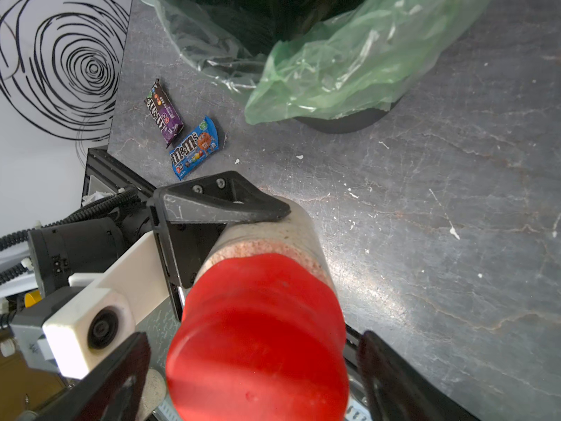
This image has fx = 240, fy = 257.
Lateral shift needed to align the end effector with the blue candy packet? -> 10.8 centimetres left
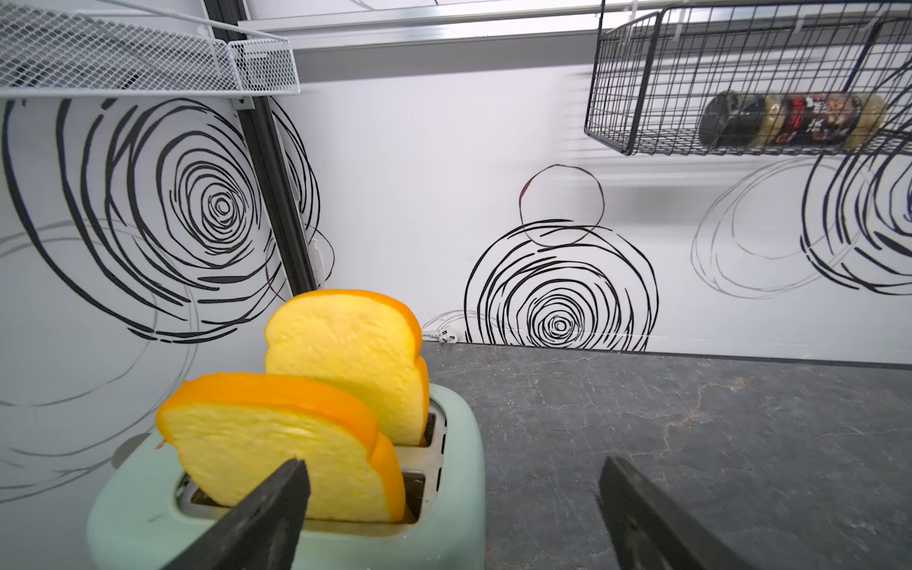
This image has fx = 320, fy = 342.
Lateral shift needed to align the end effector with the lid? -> 21.8 centimetres right
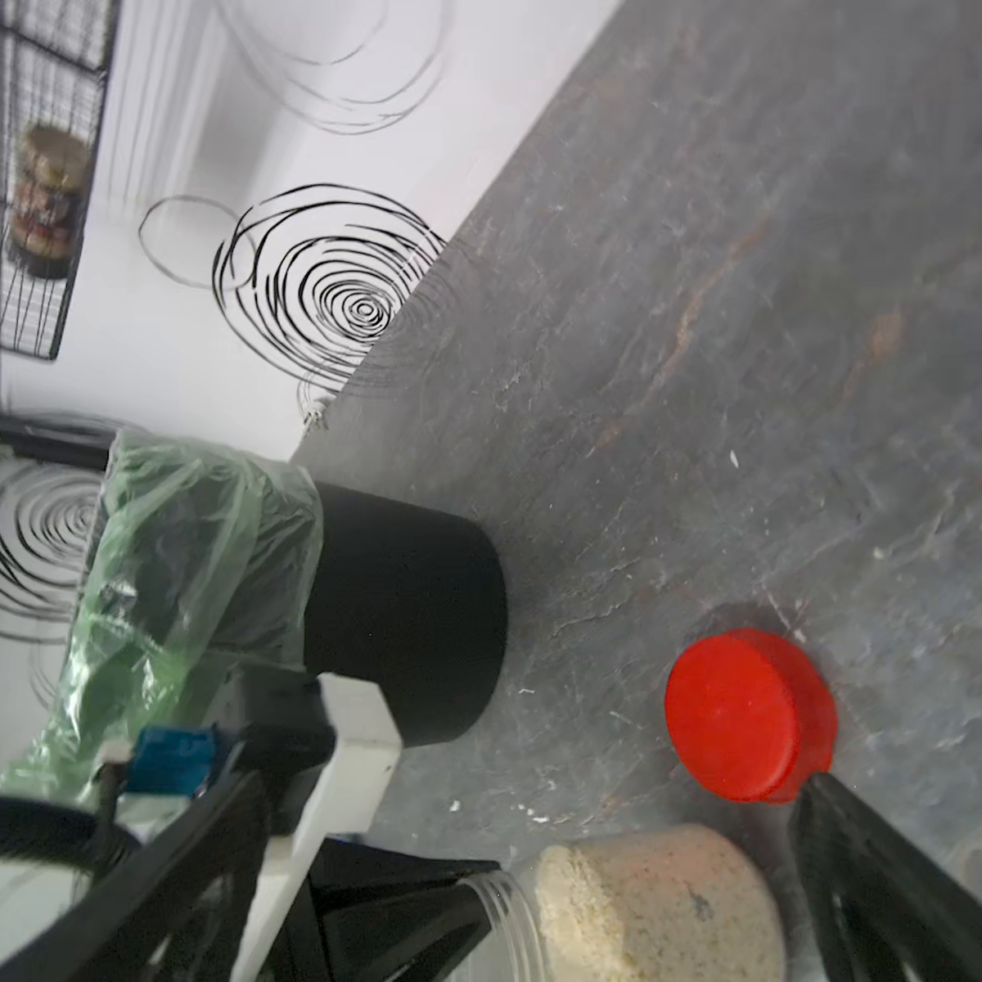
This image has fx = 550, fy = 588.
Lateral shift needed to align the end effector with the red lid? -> 9.4 centimetres right
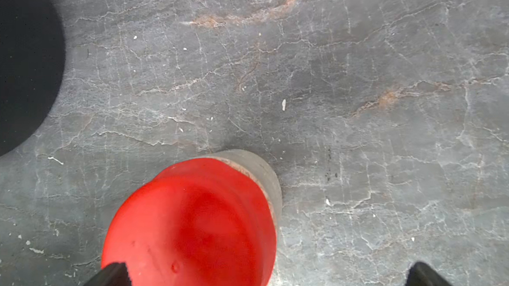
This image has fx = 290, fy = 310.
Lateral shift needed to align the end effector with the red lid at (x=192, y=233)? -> 3.0 centimetres left
